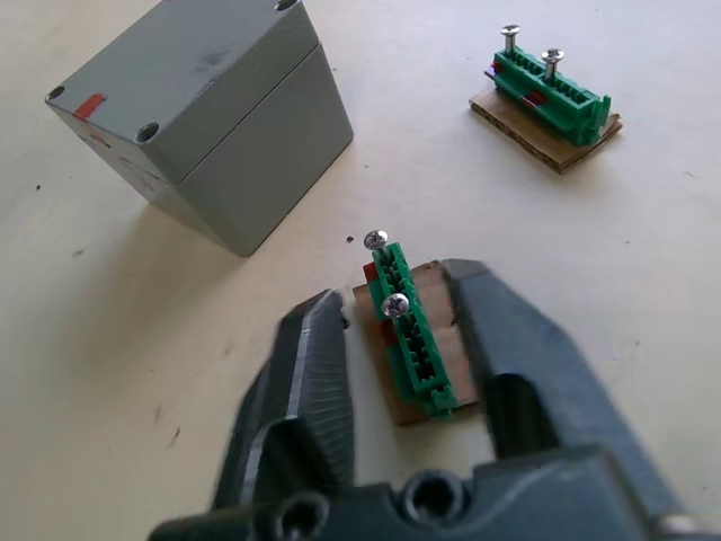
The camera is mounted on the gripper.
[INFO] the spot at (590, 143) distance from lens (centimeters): 14.6
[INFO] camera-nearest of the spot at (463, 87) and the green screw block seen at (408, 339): green screw block seen at (408, 339)
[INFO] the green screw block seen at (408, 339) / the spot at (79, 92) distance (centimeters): 13.6
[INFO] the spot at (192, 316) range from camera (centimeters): 16.2
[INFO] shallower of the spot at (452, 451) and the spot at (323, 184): spot at (452, 451)
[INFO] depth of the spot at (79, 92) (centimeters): 14.6
